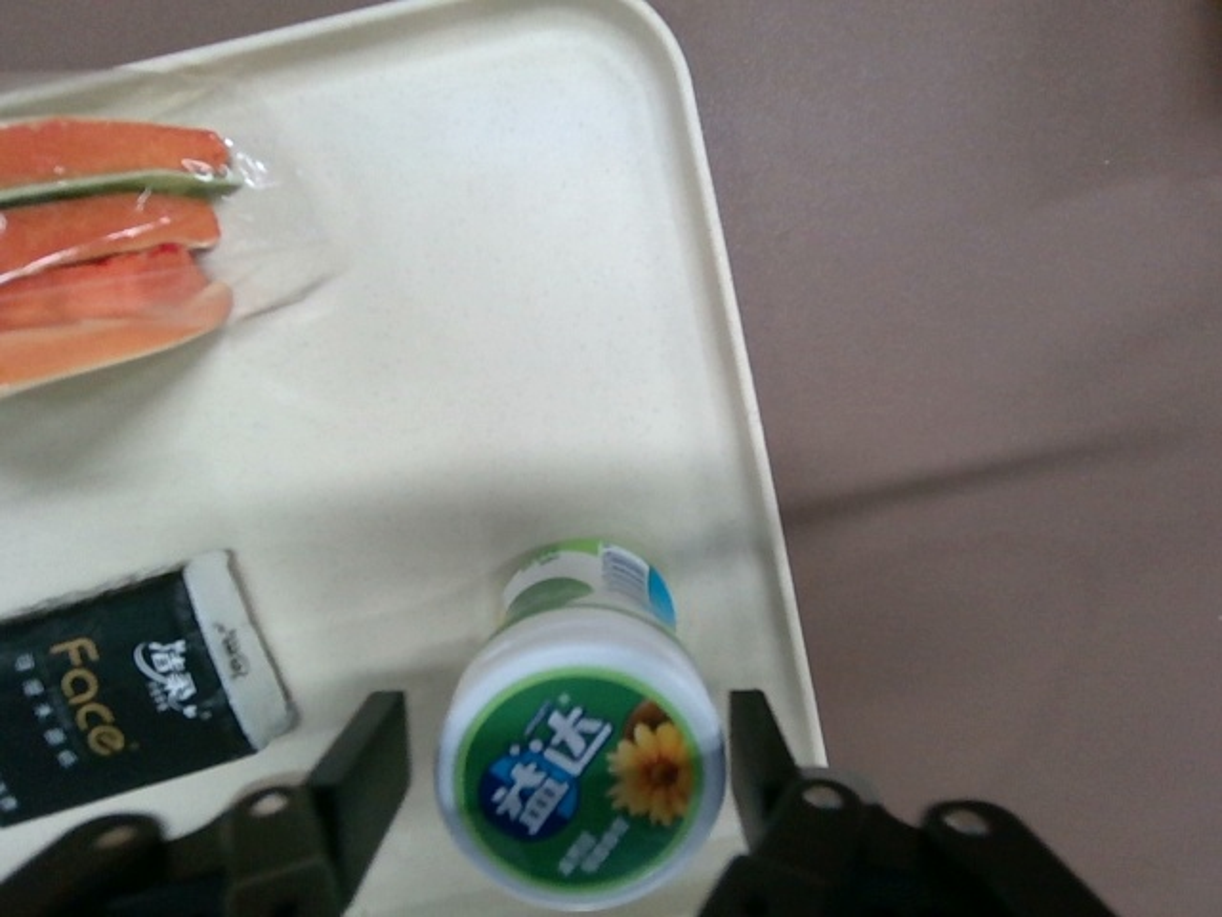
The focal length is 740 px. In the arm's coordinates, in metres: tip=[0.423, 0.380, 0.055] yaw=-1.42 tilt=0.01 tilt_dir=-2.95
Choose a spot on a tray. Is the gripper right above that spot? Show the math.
Tray: pixel (478, 383)
Spot straight below the gripper: (573, 712)
Offset right in the image ≈ -0.028 m
Offset up in the image ≈ 0.068 m
Image right, in the arm's axes = (cos(yaw), sin(yaw)) = (cos(-1.42), sin(-1.42)) = (0.150, -0.989)
Image up, in the arm's axes = (-sin(yaw), cos(yaw)) = (0.989, 0.150)
Move = offset right × image right + offset up × image up = -0.028 × (0.150, -0.989) + 0.068 × (0.989, 0.150) = (0.063, 0.038) m
Goal = tip + move = (0.423, 0.380) + (0.063, 0.038) = (0.486, 0.418) m
Length of the move = √(0.063² + 0.038²) = 0.074 m
Lined up (within 0.02 m)? 0.074 ≥ 0.02, so no
